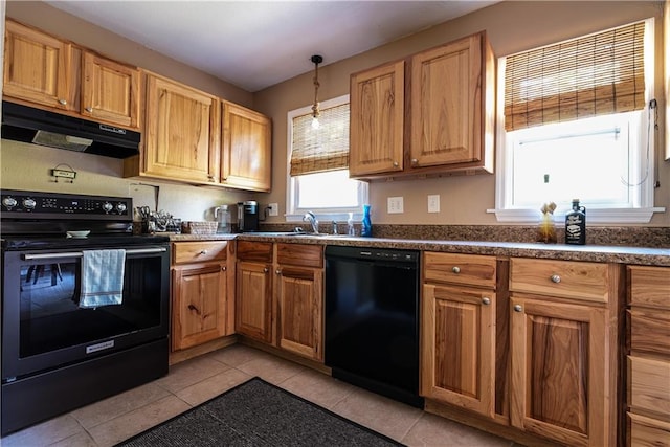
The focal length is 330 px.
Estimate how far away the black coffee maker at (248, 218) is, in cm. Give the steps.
Opposite edges: (248, 200), (248, 231)
Actual span ≈ 30.7 cm
Span in the image = 231 - 200 = 31 px
Depth = focal length · actual span / span in the image = 330 · 30.7 / 31 = 326.8 cm
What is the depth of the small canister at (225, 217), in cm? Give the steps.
Opposite edges: (223, 204), (225, 233)
Actual span ≈ 27.8 cm
Span in the image = √((225 - 223)² + (233 - 204)²) = 29 px
Depth = focal length · actual span / span in the image = 330 · 27.8 / 29 = 316.3 cm
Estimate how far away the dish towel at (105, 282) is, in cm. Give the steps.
Opposite edges: (101, 249), (101, 306)
Actual span ≈ 32.1 cm
Span in the image = 306 - 249 = 57 px
Depth = focal length · actual span / span in the image = 330 · 32.1 / 57 = 185.8 cm
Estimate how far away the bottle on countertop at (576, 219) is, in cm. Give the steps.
Opposite edges: (575, 198), (575, 244)
Actual span ≈ 24.7 cm
Span in the image = 244 - 198 = 46 px
Depth = focal length · actual span / span in the image = 330 · 24.7 / 46 = 177.2 cm
